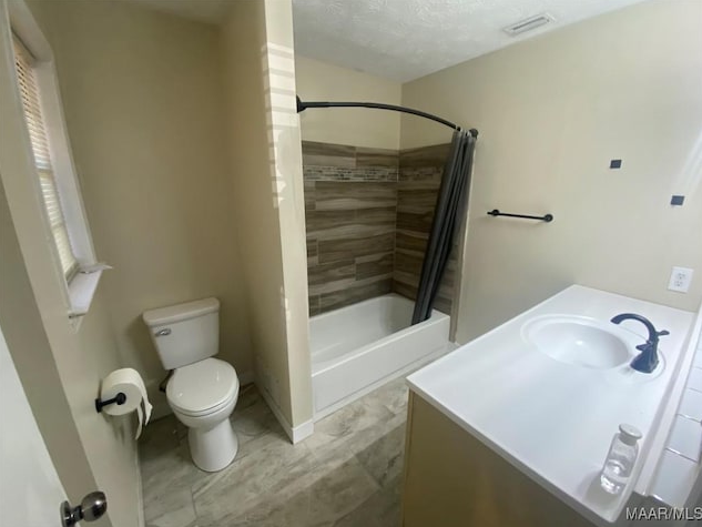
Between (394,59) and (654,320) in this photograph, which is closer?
(654,320)

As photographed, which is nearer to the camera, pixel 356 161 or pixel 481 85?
pixel 481 85

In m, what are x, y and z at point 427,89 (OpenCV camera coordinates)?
(0.62, -1.41, 2.37)

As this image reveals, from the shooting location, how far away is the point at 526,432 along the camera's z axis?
2.48 feet

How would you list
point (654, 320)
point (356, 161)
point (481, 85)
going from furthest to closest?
point (356, 161)
point (481, 85)
point (654, 320)

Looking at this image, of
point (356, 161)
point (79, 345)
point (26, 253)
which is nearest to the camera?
point (26, 253)

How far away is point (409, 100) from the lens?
2.54 meters

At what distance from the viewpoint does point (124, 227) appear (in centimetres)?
161

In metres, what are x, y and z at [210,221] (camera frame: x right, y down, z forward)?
(-0.89, -0.26, 1.85)

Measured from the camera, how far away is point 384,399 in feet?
6.77

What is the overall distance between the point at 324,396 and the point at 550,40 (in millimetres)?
2518

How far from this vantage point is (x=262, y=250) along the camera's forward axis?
63.3 inches

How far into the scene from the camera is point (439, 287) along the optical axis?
99.1 inches

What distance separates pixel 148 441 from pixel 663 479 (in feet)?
7.47

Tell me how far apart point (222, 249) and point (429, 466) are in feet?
5.42

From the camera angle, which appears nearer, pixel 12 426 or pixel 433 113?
pixel 12 426

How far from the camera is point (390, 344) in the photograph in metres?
2.14

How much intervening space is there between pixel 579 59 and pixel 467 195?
0.95 metres

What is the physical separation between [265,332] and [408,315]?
1536 mm

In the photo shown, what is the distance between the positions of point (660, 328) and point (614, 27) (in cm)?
149

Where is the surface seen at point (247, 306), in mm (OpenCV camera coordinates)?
(-735, 310, 2084)

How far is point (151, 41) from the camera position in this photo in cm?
151

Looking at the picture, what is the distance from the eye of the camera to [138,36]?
1.48 metres
